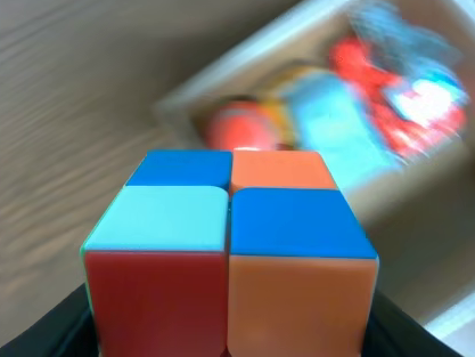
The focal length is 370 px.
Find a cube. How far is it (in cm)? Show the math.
Pixel: (304, 264)
Endpoints: (229, 272), (376, 272)
Apparent span = 376 - 229 = 147 px
Real span: about 2.5 cm
Depth = focal length * real span / apparent span = 370 * 2.5 / 147 = 6.3 cm
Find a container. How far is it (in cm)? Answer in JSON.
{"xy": [459, 214], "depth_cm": 29.1}
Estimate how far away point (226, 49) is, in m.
0.334
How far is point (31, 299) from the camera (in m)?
0.315
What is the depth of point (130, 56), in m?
0.343
